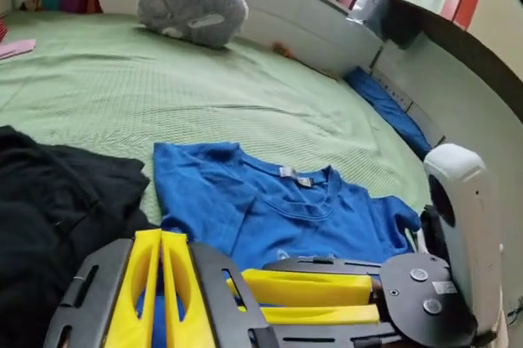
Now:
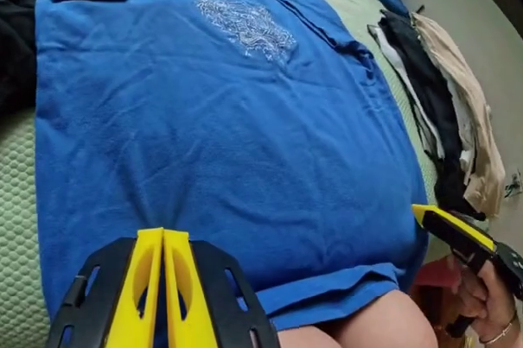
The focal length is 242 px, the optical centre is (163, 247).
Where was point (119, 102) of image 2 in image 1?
out of view
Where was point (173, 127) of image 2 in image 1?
out of view
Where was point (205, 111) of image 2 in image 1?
out of view
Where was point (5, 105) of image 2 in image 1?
out of view
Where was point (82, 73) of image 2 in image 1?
out of view
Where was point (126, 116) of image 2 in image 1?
out of view
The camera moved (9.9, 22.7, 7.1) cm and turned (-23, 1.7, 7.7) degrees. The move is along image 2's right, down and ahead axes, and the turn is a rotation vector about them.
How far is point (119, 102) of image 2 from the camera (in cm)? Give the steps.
In image 1: out of view, so can't triangulate
Depth by eye: about 19.6 cm
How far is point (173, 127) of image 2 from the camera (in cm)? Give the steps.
In image 1: out of view, so can't triangulate
Depth by eye: about 20.3 cm
